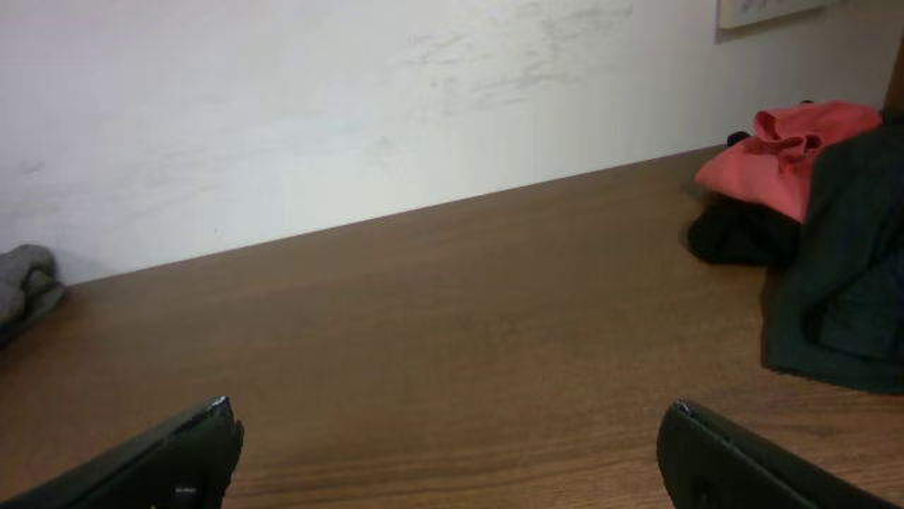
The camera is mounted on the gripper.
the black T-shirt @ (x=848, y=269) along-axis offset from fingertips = 8.8 in
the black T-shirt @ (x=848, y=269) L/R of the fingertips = Right
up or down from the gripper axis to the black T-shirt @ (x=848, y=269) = Down
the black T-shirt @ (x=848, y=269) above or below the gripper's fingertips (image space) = Above
